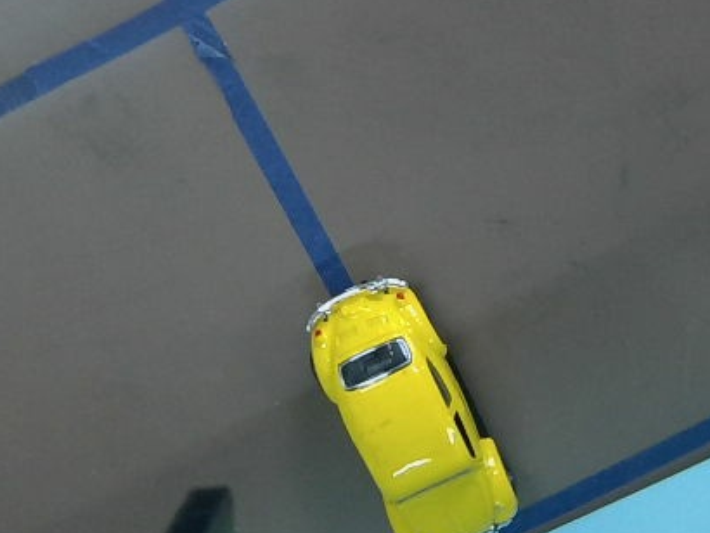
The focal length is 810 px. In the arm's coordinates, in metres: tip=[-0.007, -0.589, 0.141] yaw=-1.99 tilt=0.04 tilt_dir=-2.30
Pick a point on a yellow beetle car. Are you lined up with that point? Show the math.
Yellow beetle car: pixel (378, 350)
Where the gripper would land: (432, 324)
Gap right in the image ≈ -0.019 m
Gap up in the image ≈ -0.005 m
Image right, in the arm's axes = (cos(yaw), sin(yaw)) = (cos(-1.99), sin(-1.99)) = (-0.407, -0.913)
Image up, in the arm's axes = (-sin(yaw), cos(yaw)) = (0.913, -0.407)
Move = gap right * image right + gap up * image up = -0.019 * (-0.407, -0.913) + (-0.005) * (0.913, -0.407) = (0.003, 0.019) m
Target = tip + move = (-0.007, -0.589) + (0.003, 0.019) = (-0.004, -0.570) m
Distance to move = sqrt(0.003^2 + 0.019^2) = 0.019 m
Lined up (within 0.02 m)? 0.019 < 0.02, so yes
